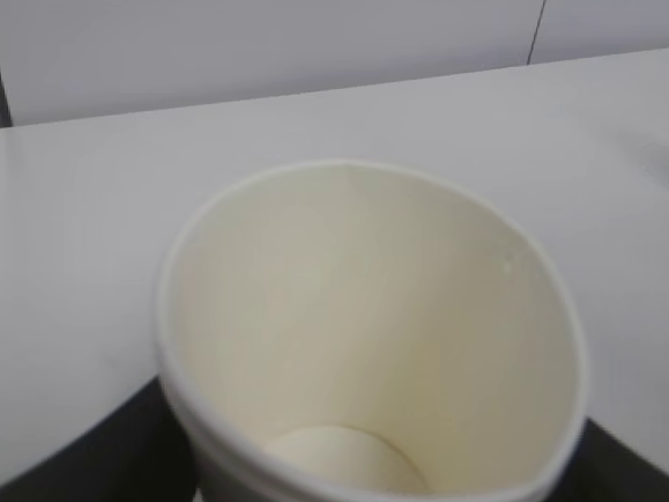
The estimated distance from point (641, 43) to the cup near (366, 305) is 52.6 centimetres.
The vector from point (668, 274) to point (56, 189) has a length of 26.8 centimetres.
Comparing point (640, 16) with the cup near (366, 305), the nearer to the camera is the cup near (366, 305).
From the lens, point (56, 189) is about 25.4 centimetres away.
Point (425, 111) appears at a camera distance of 35.7 centimetres.
Point (668, 274) has a depth from the camera of 24.2 centimetres.
